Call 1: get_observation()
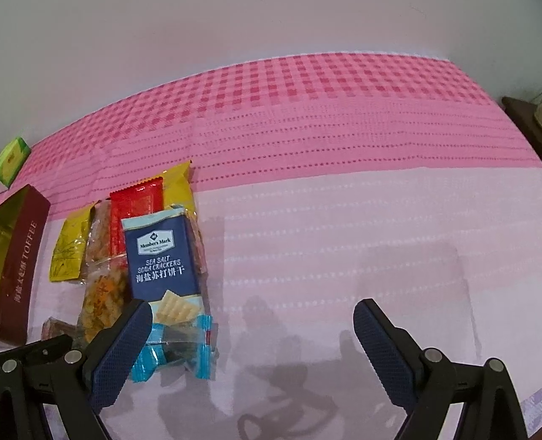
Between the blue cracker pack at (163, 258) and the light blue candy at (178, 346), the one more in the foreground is the light blue candy.
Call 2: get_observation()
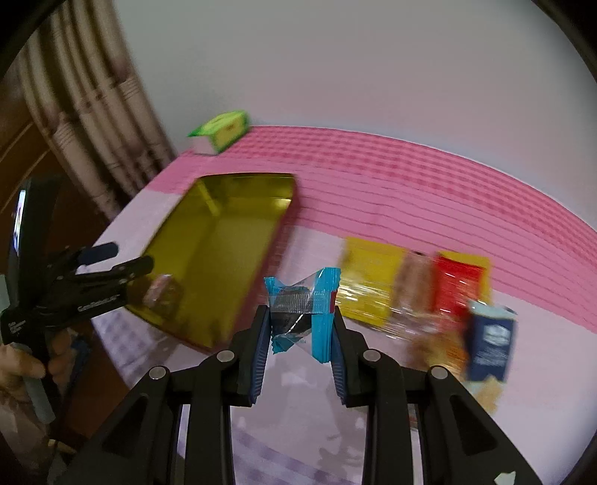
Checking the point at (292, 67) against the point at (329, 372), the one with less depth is the point at (329, 372).
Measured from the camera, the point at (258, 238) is 29.8 cm away.
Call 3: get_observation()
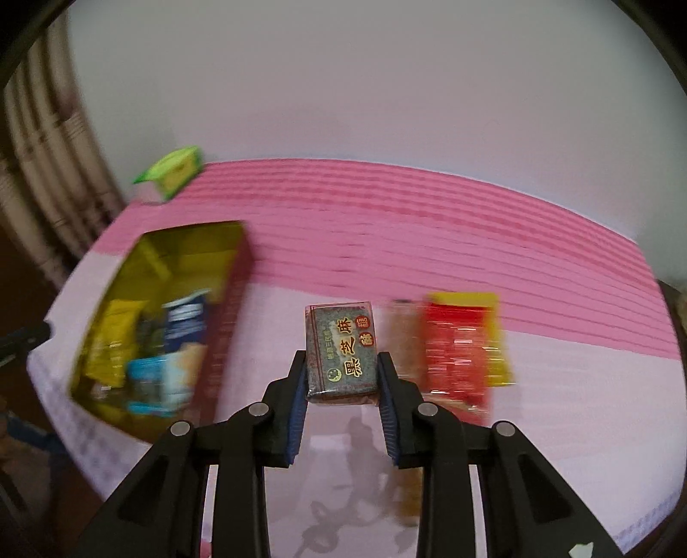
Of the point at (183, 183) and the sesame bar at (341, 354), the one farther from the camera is the point at (183, 183).
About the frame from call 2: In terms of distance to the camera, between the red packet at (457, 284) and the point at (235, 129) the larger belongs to the point at (235, 129).
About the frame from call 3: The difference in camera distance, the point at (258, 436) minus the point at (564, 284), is -18.5 cm.
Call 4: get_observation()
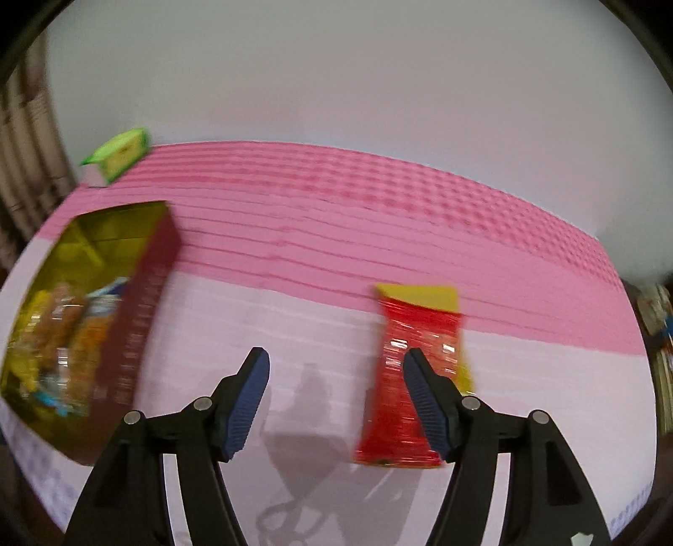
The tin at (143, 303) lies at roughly 16.2 cm from the camera.
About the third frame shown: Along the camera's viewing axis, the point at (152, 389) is 18.5 cm out.
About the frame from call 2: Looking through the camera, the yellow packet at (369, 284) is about 21.4 cm away.
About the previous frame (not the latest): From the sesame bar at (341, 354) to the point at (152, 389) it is 20.0 cm.
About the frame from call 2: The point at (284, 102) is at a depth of 46.6 cm.
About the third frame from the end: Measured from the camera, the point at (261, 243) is 29.3 cm away.
